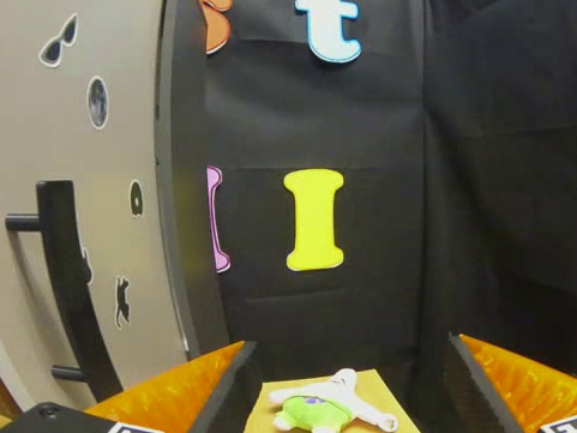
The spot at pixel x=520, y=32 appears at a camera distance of 24.7 inches.
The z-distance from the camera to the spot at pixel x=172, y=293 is 18.3 inches.
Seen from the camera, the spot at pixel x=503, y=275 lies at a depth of 30.7 inches.
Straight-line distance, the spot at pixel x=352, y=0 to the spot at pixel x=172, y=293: 39.7 inches.
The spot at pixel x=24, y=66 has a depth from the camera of 6.0 inches.
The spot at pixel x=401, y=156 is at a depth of 41.2 inches.
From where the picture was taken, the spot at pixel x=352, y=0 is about 37.6 inches away.
